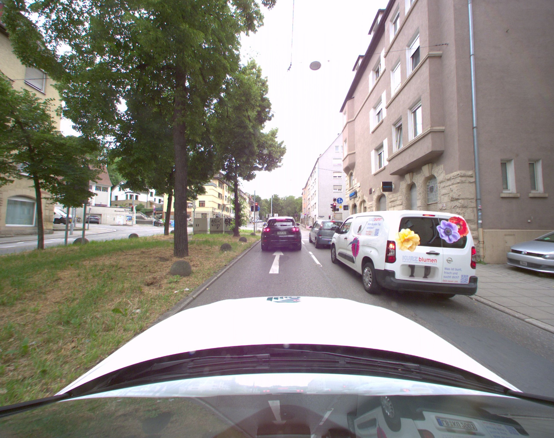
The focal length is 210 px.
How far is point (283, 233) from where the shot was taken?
9647 mm

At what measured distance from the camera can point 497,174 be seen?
306 inches

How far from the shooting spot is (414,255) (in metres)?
3.85

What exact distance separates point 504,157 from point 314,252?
26.4 ft

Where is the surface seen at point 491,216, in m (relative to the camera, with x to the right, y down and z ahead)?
(7.82, -0.06, 7.72)

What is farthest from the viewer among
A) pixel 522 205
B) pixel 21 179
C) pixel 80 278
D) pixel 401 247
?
pixel 522 205

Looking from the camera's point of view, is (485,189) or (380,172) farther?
(380,172)

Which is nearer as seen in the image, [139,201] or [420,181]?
[420,181]

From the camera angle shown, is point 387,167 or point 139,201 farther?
point 139,201

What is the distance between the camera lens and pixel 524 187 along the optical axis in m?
7.73

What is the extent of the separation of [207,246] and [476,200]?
35.9 feet

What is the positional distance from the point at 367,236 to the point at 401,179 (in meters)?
8.99

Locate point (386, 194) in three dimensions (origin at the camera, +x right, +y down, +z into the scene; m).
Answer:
(6.96, -1.54, 13.67)

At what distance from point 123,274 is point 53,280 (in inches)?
46.2

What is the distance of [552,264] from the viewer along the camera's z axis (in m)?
5.70

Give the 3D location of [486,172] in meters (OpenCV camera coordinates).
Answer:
(7.75, -1.68, 7.80)

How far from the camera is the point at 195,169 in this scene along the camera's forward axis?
952 centimetres

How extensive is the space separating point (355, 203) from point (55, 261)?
1994cm

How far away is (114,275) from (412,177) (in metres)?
12.7

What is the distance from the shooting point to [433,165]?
9205 millimetres

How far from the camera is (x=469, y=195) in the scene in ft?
25.5

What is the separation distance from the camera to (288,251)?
388 inches

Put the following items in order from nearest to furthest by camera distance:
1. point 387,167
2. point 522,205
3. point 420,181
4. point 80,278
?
point 80,278, point 522,205, point 420,181, point 387,167
